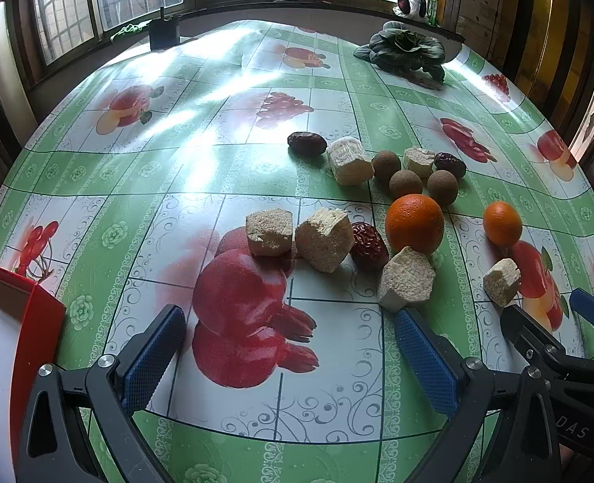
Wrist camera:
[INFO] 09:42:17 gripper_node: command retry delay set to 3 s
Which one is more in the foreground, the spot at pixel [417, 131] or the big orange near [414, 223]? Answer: The big orange near [414, 223].
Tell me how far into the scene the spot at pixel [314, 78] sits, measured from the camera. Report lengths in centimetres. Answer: 29.3 cm.
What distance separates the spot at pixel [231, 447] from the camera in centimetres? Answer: 7.8 cm.
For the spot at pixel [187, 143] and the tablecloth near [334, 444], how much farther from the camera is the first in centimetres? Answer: 11.7 cm.
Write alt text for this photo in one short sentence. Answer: A robot gripper reaches over a table with a fruit-patterned cloth, where real fruit and pale, rough chunks are scattered.
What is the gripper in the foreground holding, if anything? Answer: Nothing; its jaws are open
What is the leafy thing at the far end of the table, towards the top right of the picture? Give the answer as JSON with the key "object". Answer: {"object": "leafy green vegetable"}
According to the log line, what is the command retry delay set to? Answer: The command retry delay is set to 3 s.
